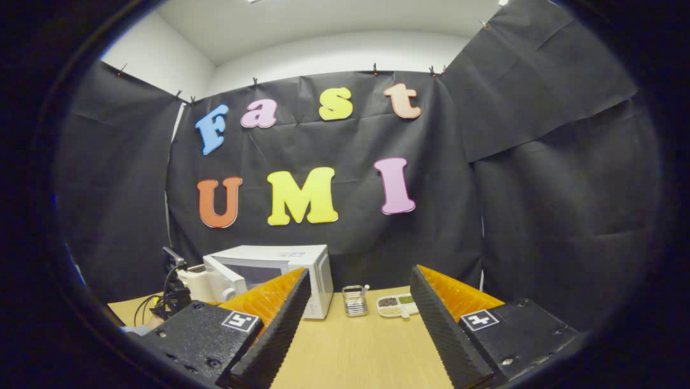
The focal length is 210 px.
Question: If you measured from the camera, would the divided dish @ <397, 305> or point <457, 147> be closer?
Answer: the divided dish @ <397, 305>

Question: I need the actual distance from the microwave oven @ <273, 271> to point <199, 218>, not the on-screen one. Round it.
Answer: 29 inches

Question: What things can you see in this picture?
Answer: There are colourful letters on black cloth, a white microwave, a small wire basket, a divided dish, some dark equipment with cables and two gripper fingers on a wooden table.

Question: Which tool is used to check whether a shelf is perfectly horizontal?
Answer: A spirit level

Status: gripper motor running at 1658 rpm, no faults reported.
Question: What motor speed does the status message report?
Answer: 1658 rpm

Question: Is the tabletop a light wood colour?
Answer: Yes, it is.

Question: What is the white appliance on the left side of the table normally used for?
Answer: It is a microwave oven, normally used for heating food.

